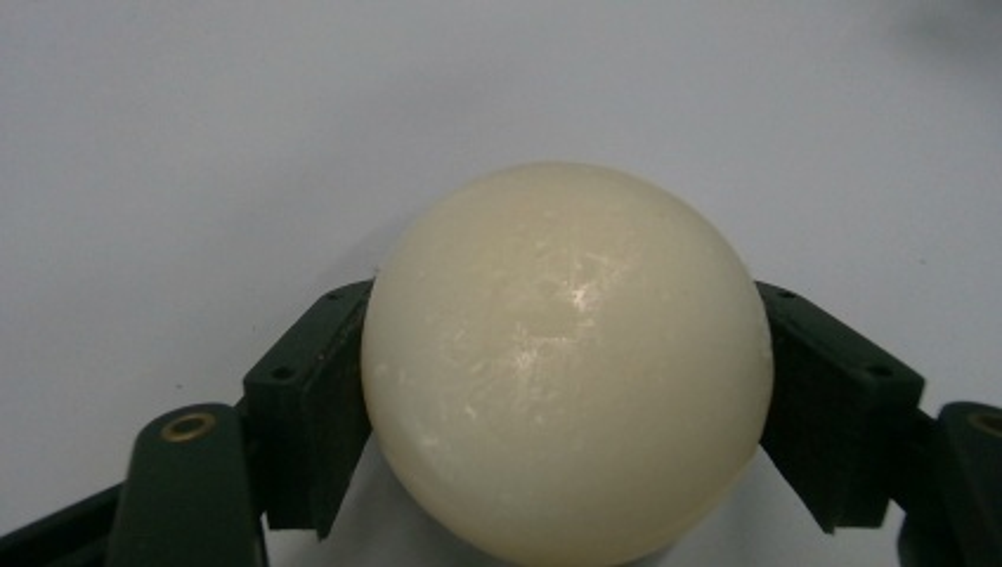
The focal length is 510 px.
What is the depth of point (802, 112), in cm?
14.2
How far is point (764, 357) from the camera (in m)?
0.071
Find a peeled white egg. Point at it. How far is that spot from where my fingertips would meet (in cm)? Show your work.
Where the fingertips would meet: at (544, 317), depth ≈ 11.4 cm
Peeled white egg: at (568, 353), depth ≈ 6.4 cm
Forward = object depth - fingertip depth = 6.4 - 11.4 = -5.0 cm
Right of the fingertips ≈ -0.1 cm
Down from the fingertips ≈ 0.1 cm
Distance = sqrt(forward^2 + right^2 + down^2) = sqrt((-5.0)^2 + (-0.1)^2 + 0.1^2) = 5.0 cm
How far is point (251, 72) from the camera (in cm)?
14.2
